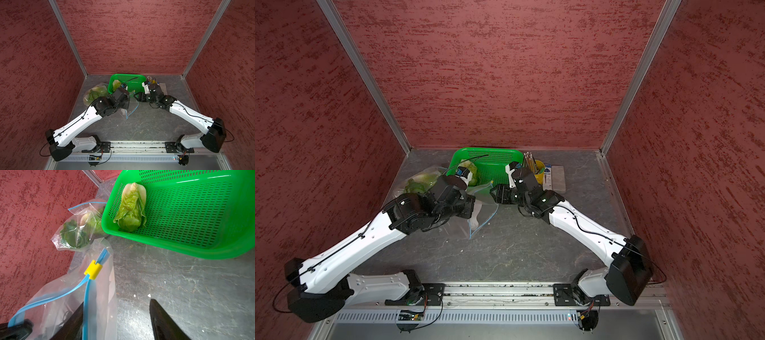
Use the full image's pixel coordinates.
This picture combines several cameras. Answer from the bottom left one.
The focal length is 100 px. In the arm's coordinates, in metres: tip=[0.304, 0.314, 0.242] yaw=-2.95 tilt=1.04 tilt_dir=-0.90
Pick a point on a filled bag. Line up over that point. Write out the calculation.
Filled bag: pixel (77, 232)
Going straight down, the gripper lands at: (171, 299)
Offset right in the image ≈ -0.258 m
Offset up in the image ≈ 0.217 m
Image right, in the arm's axes = (cos(yaw), sin(yaw)) = (cos(-2.95), sin(-2.95)) = (-0.982, -0.190)
Image up, in the arm's axes = (-sin(yaw), cos(yaw)) = (0.190, -0.982)
Move = offset right · image right + offset up · image up = -0.258 · (-0.982, -0.190) + 0.217 · (0.190, -0.982) = (0.295, -0.164) m
New position = tip + move = (0.304, 0.314) + (0.295, -0.164) = (0.599, 0.150) m
Length of the move = √(0.295² + (-0.164)²) = 0.338 m
Already lined up (within 0.02 m)? 0.338 ≥ 0.02, so no
